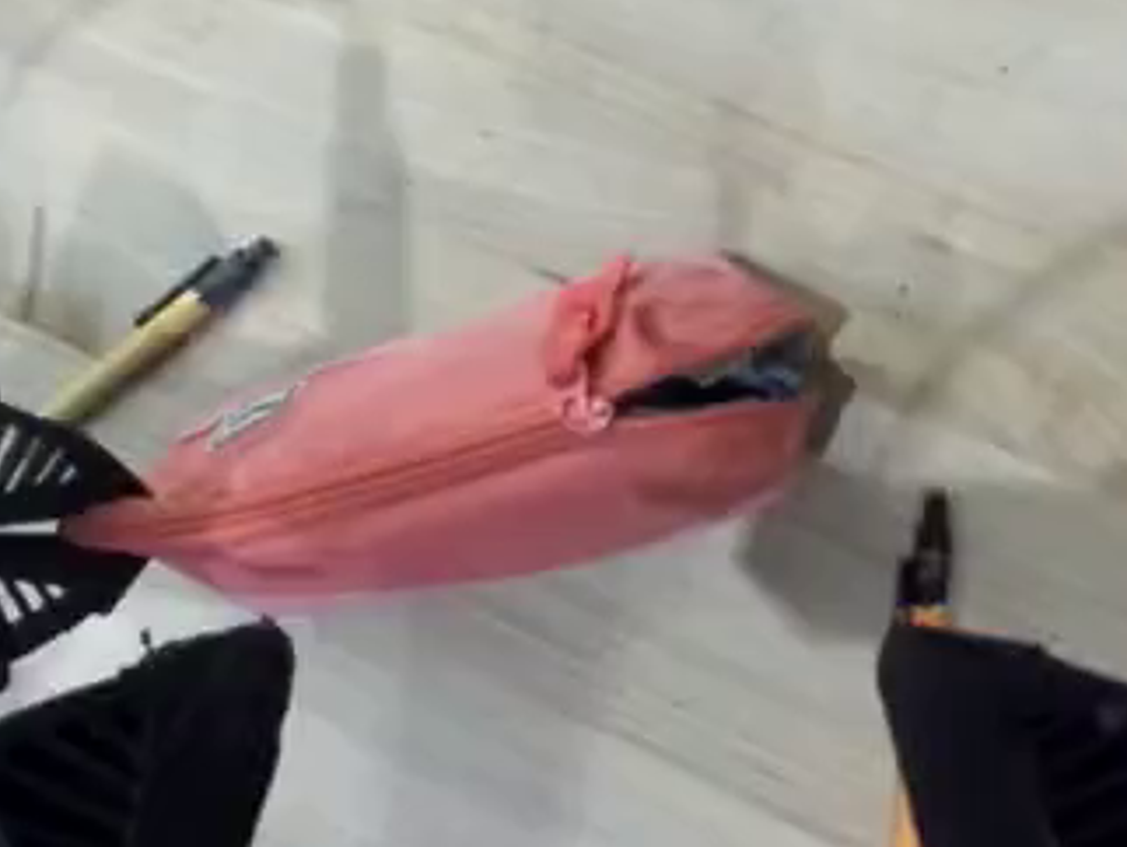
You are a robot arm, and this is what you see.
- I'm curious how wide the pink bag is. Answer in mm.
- 72mm, roughly.
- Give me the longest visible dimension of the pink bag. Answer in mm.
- 198mm, roughly.
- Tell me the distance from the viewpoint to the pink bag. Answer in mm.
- Approximately 331mm.
